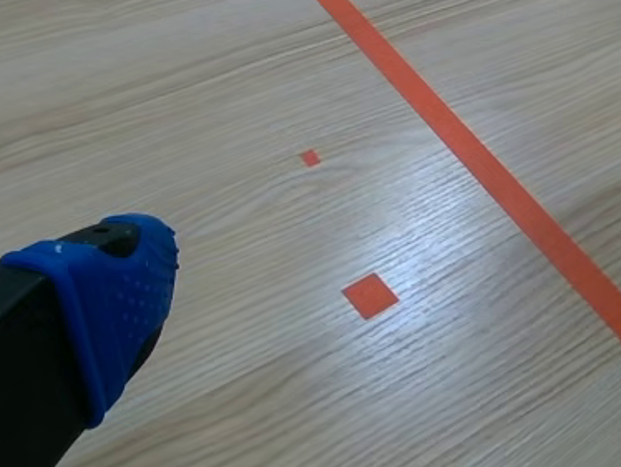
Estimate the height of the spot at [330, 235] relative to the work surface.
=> 0mm.
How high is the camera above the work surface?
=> 267mm.
